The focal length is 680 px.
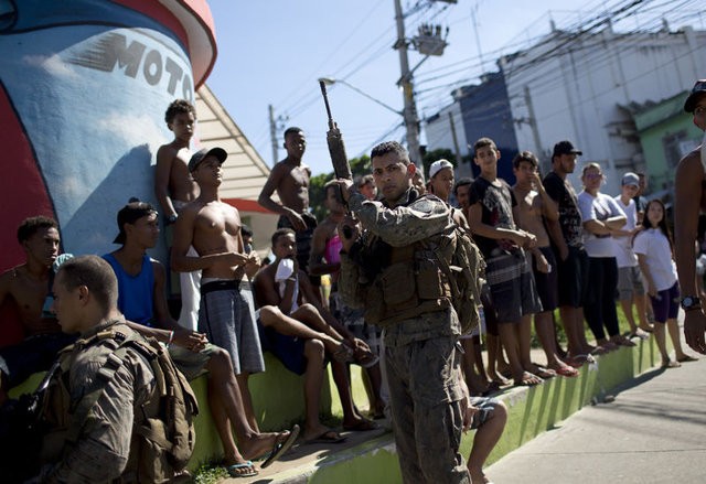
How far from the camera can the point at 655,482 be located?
405 cm

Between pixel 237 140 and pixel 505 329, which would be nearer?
pixel 505 329

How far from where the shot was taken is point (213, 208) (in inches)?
178

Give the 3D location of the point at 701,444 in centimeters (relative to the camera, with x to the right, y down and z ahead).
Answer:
(240, 140, 470)

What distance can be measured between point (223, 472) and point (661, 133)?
3104 cm

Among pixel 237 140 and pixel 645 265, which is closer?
pixel 645 265

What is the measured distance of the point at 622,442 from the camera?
5062 millimetres

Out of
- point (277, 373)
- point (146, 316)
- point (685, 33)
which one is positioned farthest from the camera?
point (685, 33)

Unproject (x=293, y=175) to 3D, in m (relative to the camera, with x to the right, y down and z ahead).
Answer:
(-0.55, -0.62, 6.34)

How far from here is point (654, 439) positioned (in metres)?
5.00

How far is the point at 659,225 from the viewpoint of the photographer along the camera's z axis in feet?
25.9

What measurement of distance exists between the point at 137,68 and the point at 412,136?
1257 cm

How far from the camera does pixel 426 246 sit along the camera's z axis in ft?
11.7

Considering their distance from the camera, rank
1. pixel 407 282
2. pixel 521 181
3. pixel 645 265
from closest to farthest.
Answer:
pixel 407 282 < pixel 521 181 < pixel 645 265

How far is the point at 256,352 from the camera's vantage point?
441 centimetres

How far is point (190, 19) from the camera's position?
20.6ft

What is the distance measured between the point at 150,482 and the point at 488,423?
2.24 metres

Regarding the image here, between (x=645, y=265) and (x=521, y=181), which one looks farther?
(x=645, y=265)

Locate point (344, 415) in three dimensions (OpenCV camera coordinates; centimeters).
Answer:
(-6, 128, 504)

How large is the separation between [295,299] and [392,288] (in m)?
1.89

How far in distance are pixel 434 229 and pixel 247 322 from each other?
5.08ft

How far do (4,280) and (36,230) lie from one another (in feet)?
1.20

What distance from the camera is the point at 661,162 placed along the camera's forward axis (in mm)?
30812
